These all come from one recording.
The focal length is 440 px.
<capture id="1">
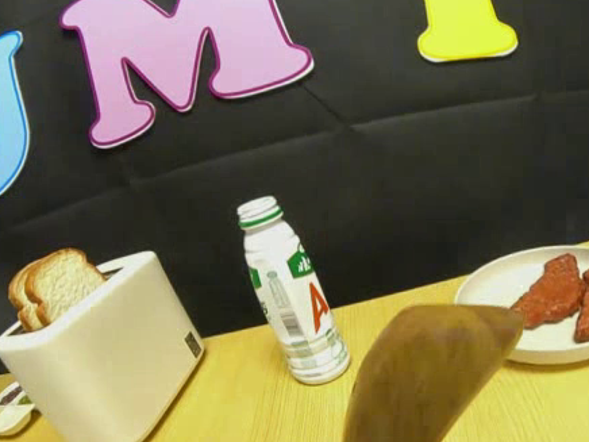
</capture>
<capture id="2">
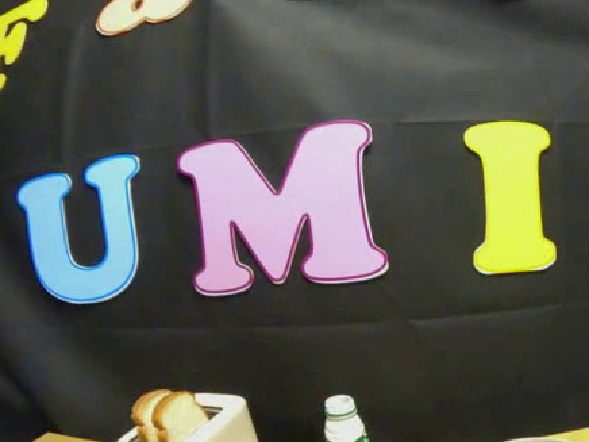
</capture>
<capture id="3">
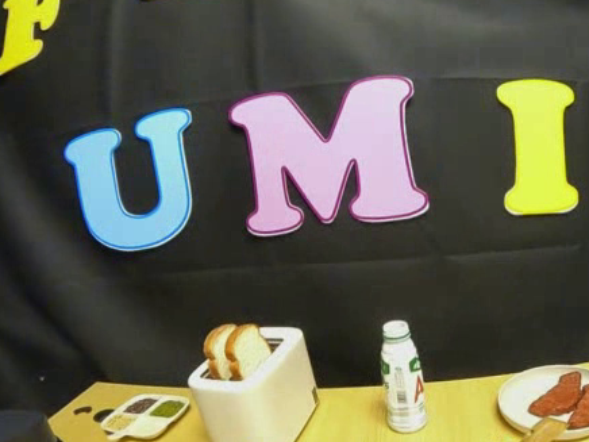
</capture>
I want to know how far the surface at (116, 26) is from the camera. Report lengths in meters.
0.867 m.
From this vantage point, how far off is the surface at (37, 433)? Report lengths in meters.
0.360 m.
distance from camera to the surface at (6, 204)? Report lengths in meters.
0.907 m.
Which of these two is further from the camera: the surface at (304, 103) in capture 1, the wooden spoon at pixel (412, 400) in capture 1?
The surface at (304, 103) in capture 1.
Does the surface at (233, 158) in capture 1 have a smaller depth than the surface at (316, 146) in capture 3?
Yes.
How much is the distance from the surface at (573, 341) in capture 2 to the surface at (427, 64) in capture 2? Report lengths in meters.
0.657 m.
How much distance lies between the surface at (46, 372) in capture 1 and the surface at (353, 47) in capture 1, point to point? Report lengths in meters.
0.576 m.
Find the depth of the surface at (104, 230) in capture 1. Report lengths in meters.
0.650 m.
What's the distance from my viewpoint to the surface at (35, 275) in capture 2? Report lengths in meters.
0.833 m.
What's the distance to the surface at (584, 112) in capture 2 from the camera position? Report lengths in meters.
0.677 m.
